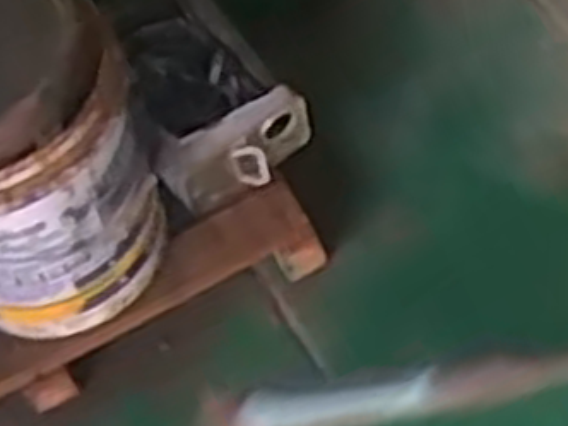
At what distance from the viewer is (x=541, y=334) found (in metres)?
1.476

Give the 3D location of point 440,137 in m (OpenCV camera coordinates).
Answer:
(0.199, -0.096, 1.556)

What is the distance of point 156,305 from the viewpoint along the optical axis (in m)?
1.389

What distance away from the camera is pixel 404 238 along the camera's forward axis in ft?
4.800

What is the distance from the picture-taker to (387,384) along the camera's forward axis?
44.54 inches

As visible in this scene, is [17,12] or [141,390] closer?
[17,12]

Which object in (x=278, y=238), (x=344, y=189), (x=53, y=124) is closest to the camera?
(x=53, y=124)

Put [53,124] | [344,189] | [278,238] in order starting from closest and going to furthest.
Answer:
[53,124] < [278,238] < [344,189]

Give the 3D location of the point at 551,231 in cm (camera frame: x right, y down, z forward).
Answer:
(32.1, 2.3, 145.3)

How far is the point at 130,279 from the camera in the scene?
134.4 cm

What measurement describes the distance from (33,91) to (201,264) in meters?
0.335

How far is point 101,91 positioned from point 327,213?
0.403 m

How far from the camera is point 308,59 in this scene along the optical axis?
1596mm

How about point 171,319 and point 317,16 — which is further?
point 317,16

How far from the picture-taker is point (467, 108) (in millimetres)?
1598

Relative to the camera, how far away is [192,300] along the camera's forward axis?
1.404 metres

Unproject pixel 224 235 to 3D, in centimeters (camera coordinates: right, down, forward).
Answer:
(-6.4, 2.4, 137.4)

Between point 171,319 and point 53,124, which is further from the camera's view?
point 171,319

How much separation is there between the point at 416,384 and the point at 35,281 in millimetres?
398

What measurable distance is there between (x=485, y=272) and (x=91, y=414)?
18.81 inches

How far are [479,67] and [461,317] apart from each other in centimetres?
36.6

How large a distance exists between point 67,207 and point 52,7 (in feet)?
0.621

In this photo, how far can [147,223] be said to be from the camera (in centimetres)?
132.3
